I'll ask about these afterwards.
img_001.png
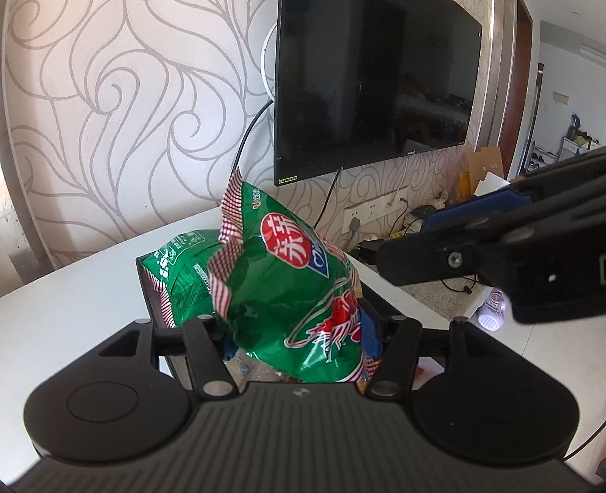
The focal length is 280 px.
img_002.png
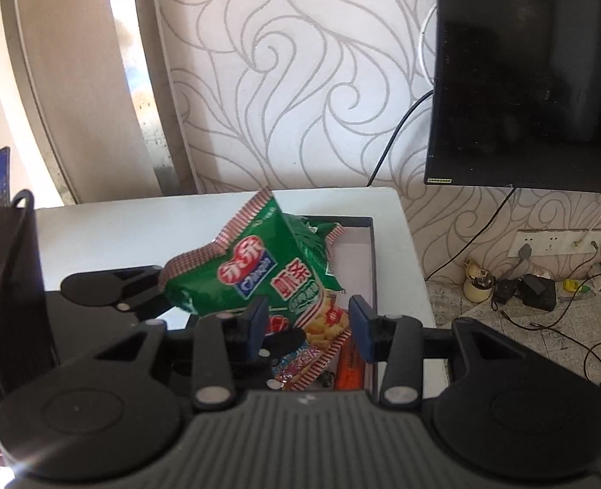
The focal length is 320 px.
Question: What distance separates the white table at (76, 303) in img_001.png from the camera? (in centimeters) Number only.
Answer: 24.0

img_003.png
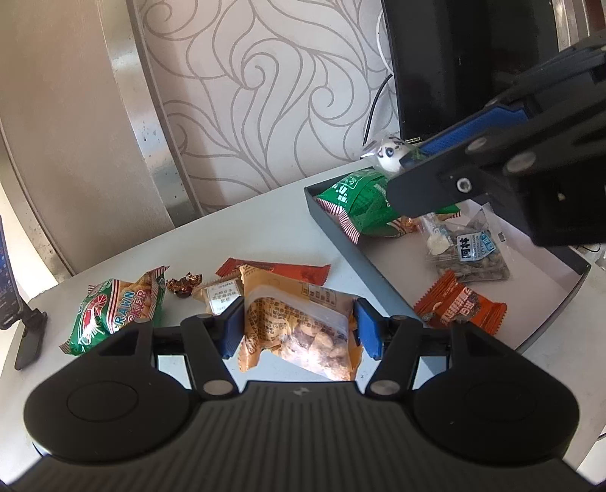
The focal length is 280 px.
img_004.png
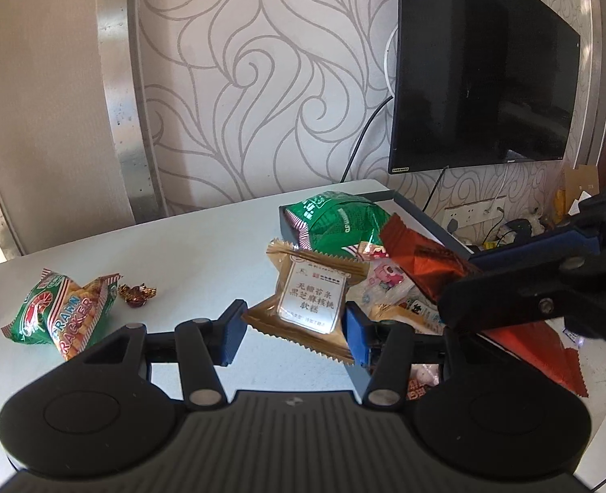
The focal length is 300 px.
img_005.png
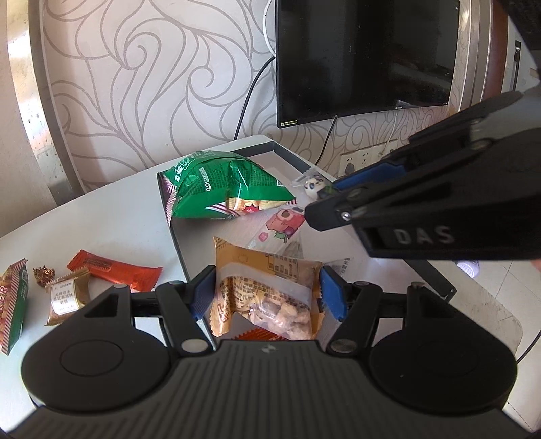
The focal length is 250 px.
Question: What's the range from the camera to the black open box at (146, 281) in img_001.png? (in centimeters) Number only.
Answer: 23.1

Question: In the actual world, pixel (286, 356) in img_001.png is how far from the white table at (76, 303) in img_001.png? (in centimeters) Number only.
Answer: 28.7

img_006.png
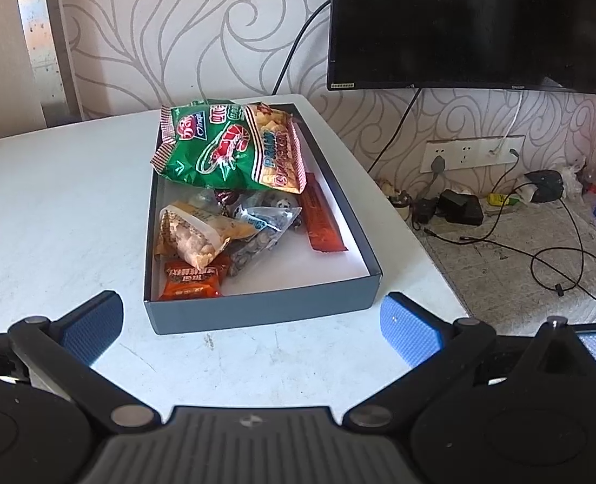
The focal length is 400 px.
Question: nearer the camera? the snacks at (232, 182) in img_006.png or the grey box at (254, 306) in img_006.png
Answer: grey box

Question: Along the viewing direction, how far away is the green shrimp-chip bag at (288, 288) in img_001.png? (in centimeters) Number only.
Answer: 10.5

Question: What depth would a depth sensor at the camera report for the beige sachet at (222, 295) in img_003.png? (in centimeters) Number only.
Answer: 24.4

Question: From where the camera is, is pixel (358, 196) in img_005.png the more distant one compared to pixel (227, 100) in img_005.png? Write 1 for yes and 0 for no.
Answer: 0

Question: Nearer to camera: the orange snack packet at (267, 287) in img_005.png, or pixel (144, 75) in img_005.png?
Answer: orange snack packet at (267, 287) in img_005.png

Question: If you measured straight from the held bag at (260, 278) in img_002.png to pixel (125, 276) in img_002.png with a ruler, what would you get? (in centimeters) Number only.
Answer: 9.8

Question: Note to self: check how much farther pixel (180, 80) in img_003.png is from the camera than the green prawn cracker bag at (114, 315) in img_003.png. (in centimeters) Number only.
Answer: 22.7

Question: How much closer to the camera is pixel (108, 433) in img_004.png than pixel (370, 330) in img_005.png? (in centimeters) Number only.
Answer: 2.4

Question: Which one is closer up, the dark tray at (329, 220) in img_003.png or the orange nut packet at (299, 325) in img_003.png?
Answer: orange nut packet

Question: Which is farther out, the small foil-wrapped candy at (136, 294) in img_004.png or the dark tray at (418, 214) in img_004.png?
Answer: dark tray

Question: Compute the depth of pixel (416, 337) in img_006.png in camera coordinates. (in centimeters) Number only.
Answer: 11.0

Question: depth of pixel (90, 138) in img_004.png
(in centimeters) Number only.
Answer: 37.9

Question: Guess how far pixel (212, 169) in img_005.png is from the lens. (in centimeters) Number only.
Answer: 23.4

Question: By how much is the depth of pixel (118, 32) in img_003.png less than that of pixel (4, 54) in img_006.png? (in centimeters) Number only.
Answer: 18.7

